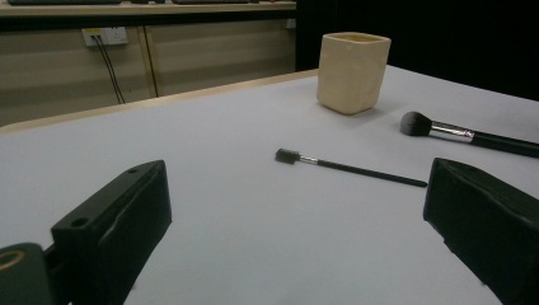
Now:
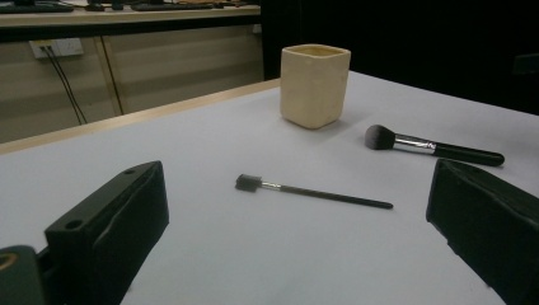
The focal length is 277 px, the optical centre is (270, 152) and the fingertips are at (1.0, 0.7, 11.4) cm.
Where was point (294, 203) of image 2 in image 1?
[331, 178]
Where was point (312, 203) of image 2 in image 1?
[347, 177]
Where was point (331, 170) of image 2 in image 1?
[366, 151]
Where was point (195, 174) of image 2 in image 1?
[235, 147]
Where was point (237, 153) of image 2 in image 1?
[275, 130]
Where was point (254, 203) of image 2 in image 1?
[293, 174]
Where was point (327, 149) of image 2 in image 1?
[362, 132]
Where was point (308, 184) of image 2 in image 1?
[343, 161]
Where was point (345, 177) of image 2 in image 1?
[379, 157]
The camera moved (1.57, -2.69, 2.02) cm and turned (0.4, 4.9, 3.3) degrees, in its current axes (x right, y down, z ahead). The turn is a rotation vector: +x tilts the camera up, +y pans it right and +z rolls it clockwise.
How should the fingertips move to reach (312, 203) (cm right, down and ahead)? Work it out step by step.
In image 1: (347, 177)
Lens distortion: small
Without the rotation = (347, 177) rotated by (-0.4, -4.9, -3.3) degrees = (323, 175)
Parallax in y = 175 - 203 = -28 px
Pixels from centre = 175 - 152 = 23 px
Depth = (focal length * move down - pixels from centre * move ahead) / parallax = (277 * (-2.69) - 23 * 2.02) / (-28) = (-745.13 - 46.46) / (-28) = -791.59 / (-28) = 28.3 cm
Right of the camera = (x - centre x) * depth / focal length = (312 - 270) * 28.3 / 277 = 4.3 cm
Down from the camera = (y - centre y) * depth / focal length = (203 - 152) * 28.3 / 277 = 5.2 cm
Offset = (right, down, depth) - fingertips = (4.3, 5.2, 28.3) - (1.0, 0.7, 11.4) = (3.3, 4.5, 16.9) cm
Would the fingertips close on that exact spot? no
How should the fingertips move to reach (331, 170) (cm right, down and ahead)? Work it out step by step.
In image 1: (366, 151)
Lens distortion: small
Without the rotation = (366, 151) rotated by (-0.4, -4.9, -3.3) degrees = (340, 148)
Parallax in y = 148 - 170 = -22 px
Pixels from centre = 148 - 152 = -4 px
Depth = (focal length * move down - pixels from centre * move ahead) / parallax = (277 * (-2.69) - (-4) * 2.02) / (-22) = (-745.13 - (-8.08)) / (-22) = -737.05 / (-22) = 33.5 cm
Right of the camera = (x - centre x) * depth / focal length = (331 - 270) * 33.5 / 277 = 7.4 cm
Down from the camera = (y - centre y) * depth / focal length = (170 - 152) * 33.5 / 277 = 2.2 cm
Offset = (right, down, depth) - fingertips = (7.4, 2.2, 33.5) - (1.0, 0.7, 11.4) = (6.4, 1.5, 22.1) cm
Would the fingertips close on that exact spot? no
